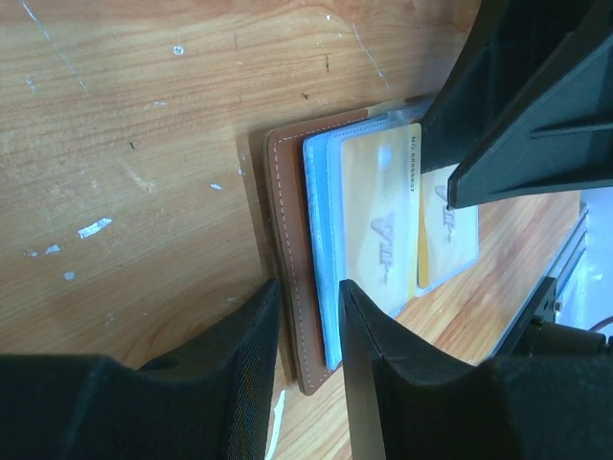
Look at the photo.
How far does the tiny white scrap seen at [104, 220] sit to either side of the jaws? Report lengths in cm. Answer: 5.2 cm left
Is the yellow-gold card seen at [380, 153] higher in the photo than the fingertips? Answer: yes
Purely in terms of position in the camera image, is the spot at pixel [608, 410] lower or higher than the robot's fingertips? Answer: lower
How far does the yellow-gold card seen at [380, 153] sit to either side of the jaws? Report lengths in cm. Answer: 3.0 cm right
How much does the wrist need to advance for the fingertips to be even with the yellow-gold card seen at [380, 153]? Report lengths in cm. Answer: ~5.3 cm
